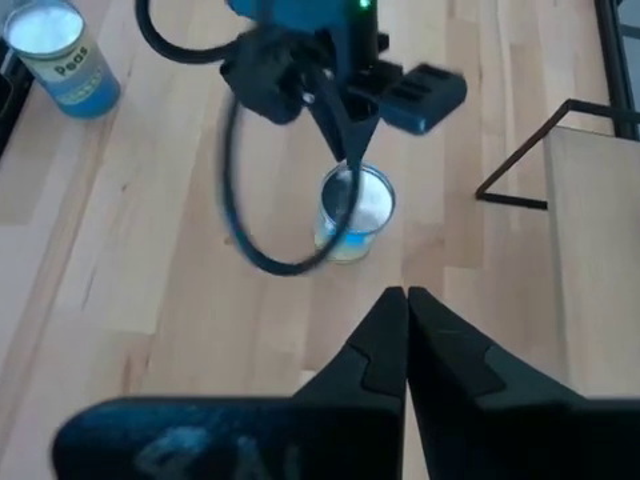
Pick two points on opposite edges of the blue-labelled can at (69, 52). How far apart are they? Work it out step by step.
Actual size ≈ 6.7 cm
Endpoints: (36, 79), (91, 36)
Size in the image = sqrt((91 - 36)^2 + (79 - 36)^2) = 70 px
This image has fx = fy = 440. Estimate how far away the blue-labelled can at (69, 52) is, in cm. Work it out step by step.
Depth = focal length * actual size / size in the image = 440 * 6.7 / 70 = 42.1 cm
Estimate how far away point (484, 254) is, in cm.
49.2
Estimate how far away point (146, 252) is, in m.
0.430
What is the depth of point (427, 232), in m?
0.489
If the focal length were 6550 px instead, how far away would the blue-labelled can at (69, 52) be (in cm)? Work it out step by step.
Depth = focal length * actual size / size in the image = 6550 * 6.7 / 70 = 626.9 cm
